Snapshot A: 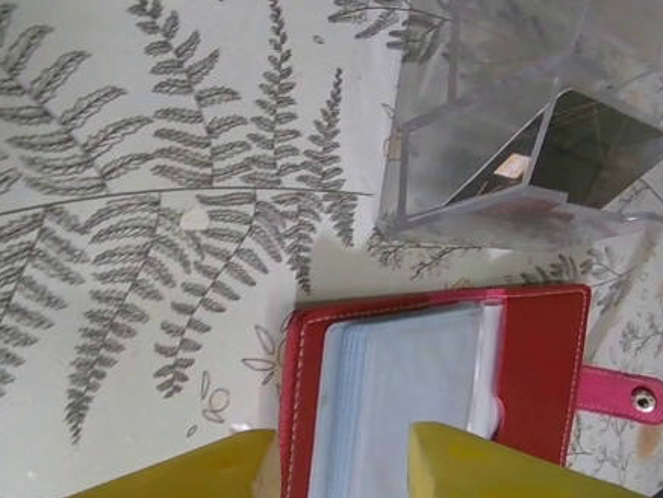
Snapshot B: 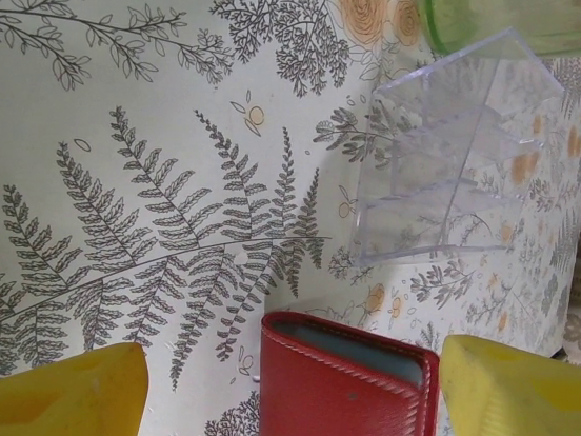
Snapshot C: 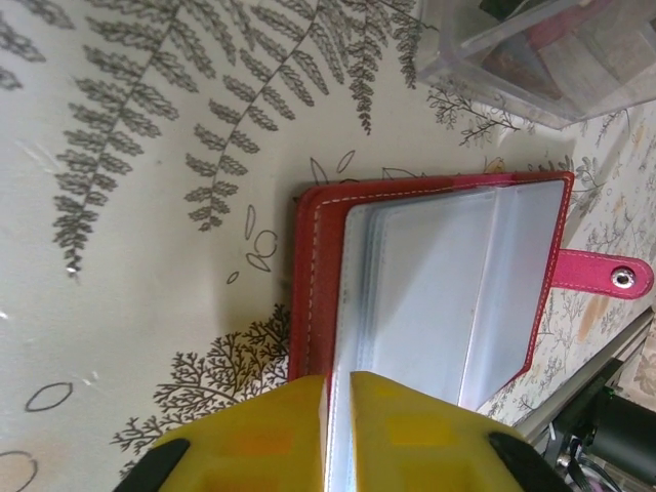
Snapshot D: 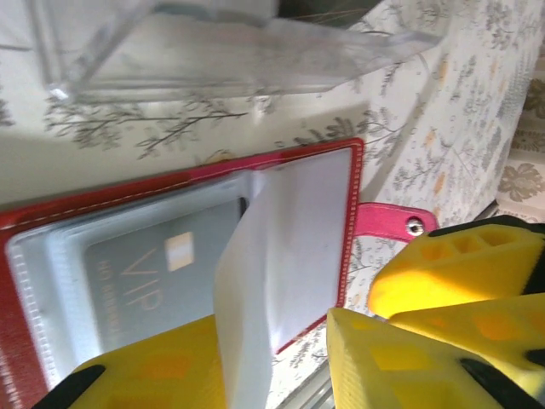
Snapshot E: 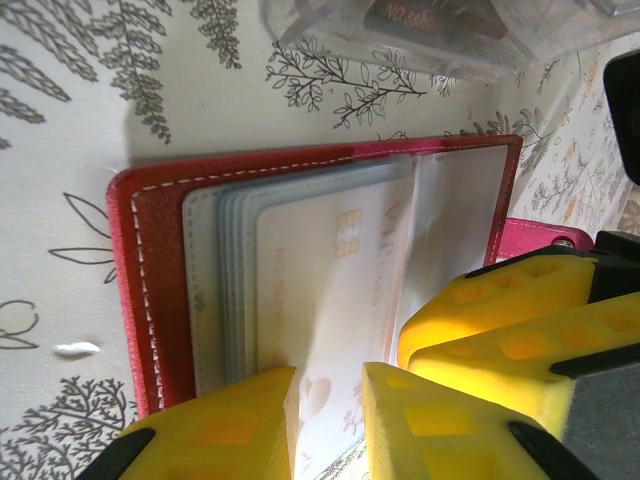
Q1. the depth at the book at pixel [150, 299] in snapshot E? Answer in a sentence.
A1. The book at pixel [150, 299] in snapshot E sits 68 mm from the camera.

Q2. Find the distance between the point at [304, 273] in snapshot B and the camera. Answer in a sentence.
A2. The depth at the point at [304, 273] in snapshot B is 198 mm.

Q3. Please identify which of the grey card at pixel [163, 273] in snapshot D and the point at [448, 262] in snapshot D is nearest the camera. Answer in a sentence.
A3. Weighing the grey card at pixel [163, 273] in snapshot D against the point at [448, 262] in snapshot D for camera distance, the nearer is the grey card at pixel [163, 273] in snapshot D.

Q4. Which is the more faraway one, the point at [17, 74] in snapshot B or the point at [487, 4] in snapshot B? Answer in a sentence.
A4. Of the point at [17, 74] in snapshot B and the point at [487, 4] in snapshot B, the one farther from the camera is the point at [487, 4] in snapshot B.

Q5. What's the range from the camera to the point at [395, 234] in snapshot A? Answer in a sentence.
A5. The point at [395, 234] in snapshot A sits 184 mm from the camera.

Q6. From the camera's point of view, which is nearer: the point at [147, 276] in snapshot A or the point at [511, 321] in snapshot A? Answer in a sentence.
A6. The nearer to the camera, of the point at [147, 276] in snapshot A and the point at [511, 321] in snapshot A, is the point at [147, 276] in snapshot A.

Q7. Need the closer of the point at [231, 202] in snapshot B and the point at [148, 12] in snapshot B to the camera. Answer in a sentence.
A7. When the point at [231, 202] in snapshot B and the point at [148, 12] in snapshot B are compared by distance to the camera, the closer is the point at [148, 12] in snapshot B.

